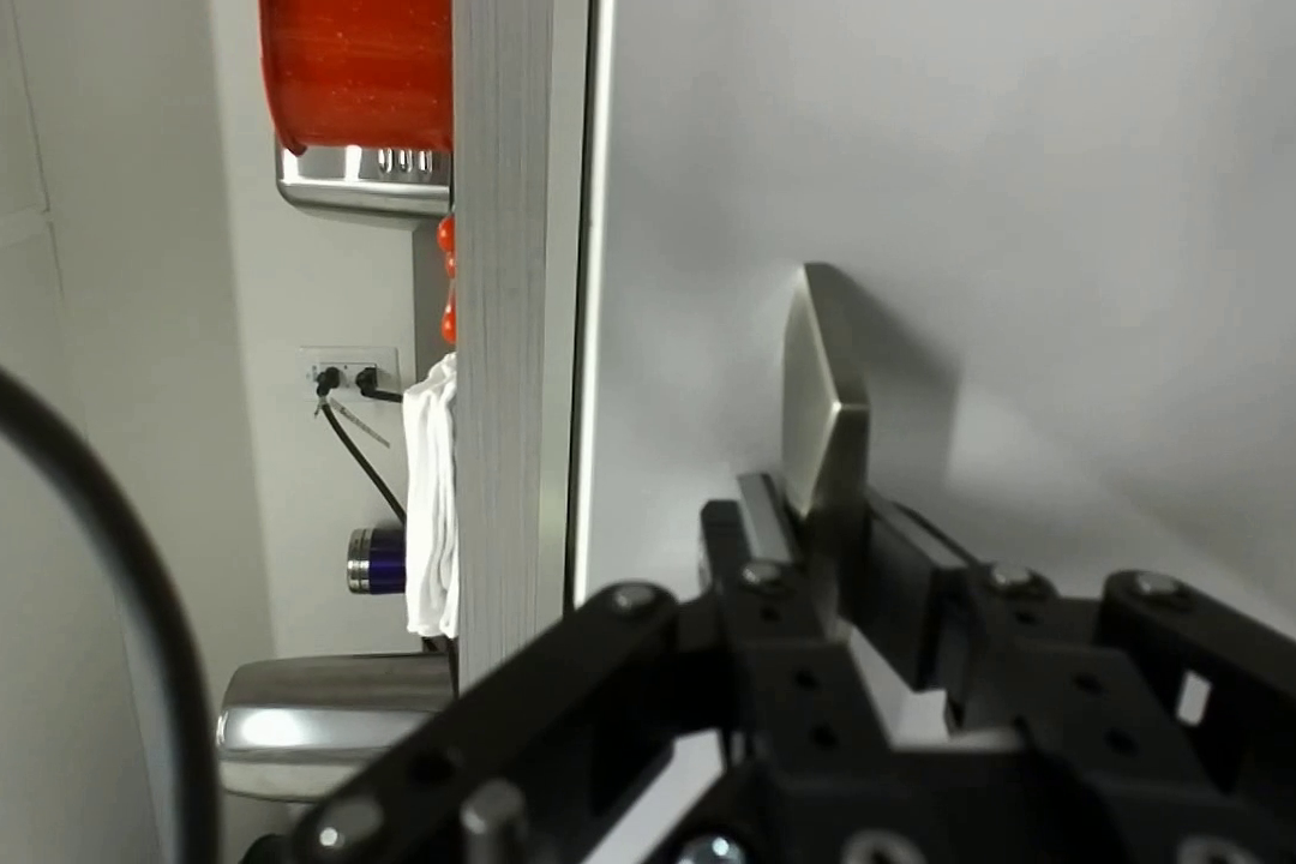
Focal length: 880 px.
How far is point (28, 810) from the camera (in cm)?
91.9
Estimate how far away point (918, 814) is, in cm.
7.6
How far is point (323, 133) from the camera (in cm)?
39.3
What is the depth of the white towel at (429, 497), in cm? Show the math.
Physical size ≈ 14.5 cm
Endpoints: (429, 371), (431, 636)
Apparent size = √((431 - 429)² + (636 - 371)²) = 265 px
Depth = focal length · physical size / apparent size = 880 · 14.5 / 265 = 48.2 cm
